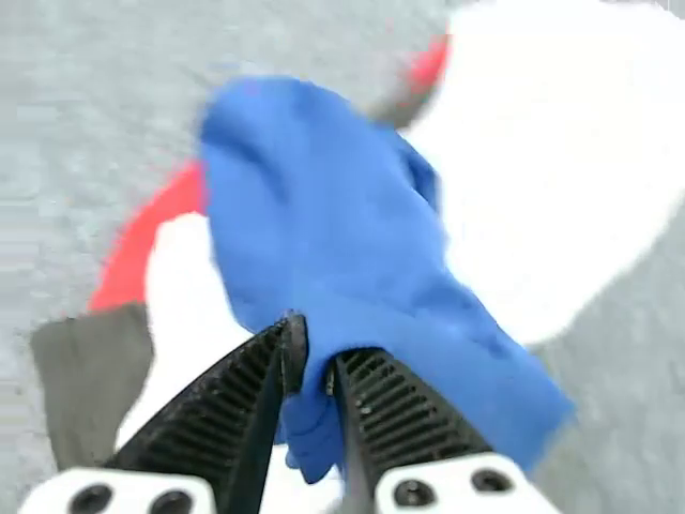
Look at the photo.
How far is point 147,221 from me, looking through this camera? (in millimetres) 261
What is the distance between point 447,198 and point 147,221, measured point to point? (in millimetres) 162
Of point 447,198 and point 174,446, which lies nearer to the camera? point 174,446
